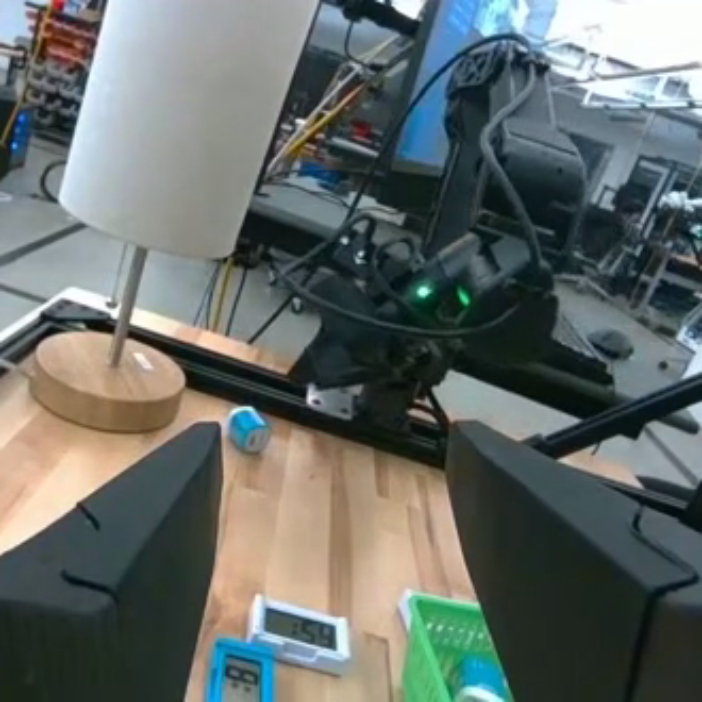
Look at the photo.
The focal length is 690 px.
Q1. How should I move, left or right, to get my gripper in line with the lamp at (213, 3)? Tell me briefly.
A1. The lamp at (213, 3) lies to the gripper's left.

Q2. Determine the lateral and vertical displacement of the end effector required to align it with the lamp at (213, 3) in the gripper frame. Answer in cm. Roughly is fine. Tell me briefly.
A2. Move 6 centimetres left and 10 centimetres up.

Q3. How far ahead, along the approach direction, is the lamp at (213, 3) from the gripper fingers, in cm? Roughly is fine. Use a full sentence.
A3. Counting only the direction the gripper points, the lamp at (213, 3) is ahead of the jaw tips by 43 centimetres.

